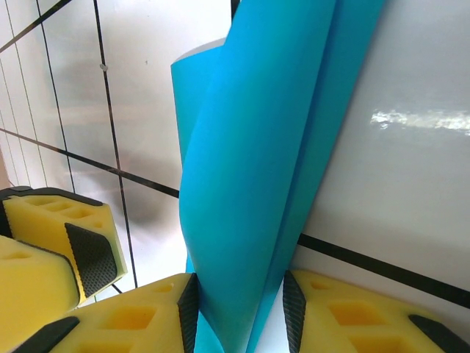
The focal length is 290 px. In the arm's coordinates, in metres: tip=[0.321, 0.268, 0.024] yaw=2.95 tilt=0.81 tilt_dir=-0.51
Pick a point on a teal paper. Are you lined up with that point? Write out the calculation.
Teal paper: pixel (240, 158)
Where the gripper would land if it went straight down: (241, 286)
Gap right in the image ≈ 0.014 m
Gap up in the image ≈ 0.044 m
Image right, in the arm's axes = (cos(yaw), sin(yaw)) = (cos(2.95), sin(2.95)) = (-0.982, 0.190)
Image up, in the arm's axes = (-sin(yaw), cos(yaw)) = (-0.190, -0.982)
Move = gap right × image right + gap up × image up = 0.014 × (-0.982, 0.190) + 0.044 × (-0.190, -0.982) = (-0.022, -0.041) m
Goal = tip + move = (0.321, 0.268) + (-0.022, -0.041) = (0.299, 0.227) m
Distance to move = √((-0.022)² + (-0.041)²) = 0.047 m
Lined up (within 0.02 m)? 0.047 ≥ 0.02, so no
